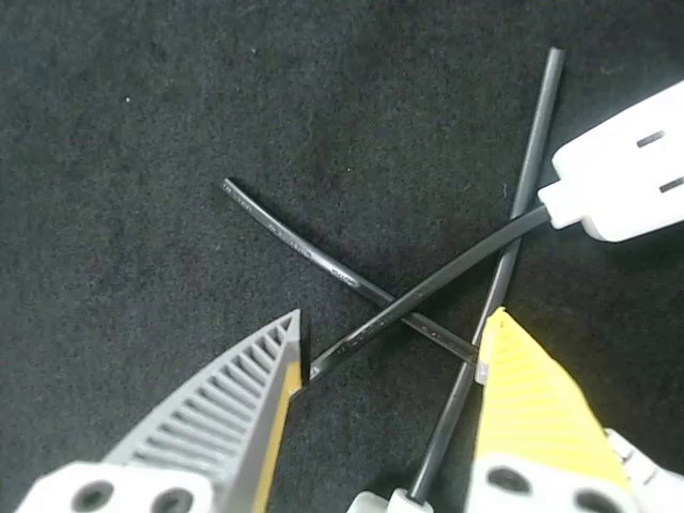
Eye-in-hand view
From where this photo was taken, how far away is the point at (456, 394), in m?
The point at (456, 394) has a depth from the camera of 0.140 m.

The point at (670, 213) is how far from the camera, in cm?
In camera coordinates, the point at (670, 213) has a depth of 11.3 cm.

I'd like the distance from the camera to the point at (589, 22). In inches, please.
From the lens, the point at (589, 22) is about 5.3 in away.

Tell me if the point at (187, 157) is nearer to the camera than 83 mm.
No.

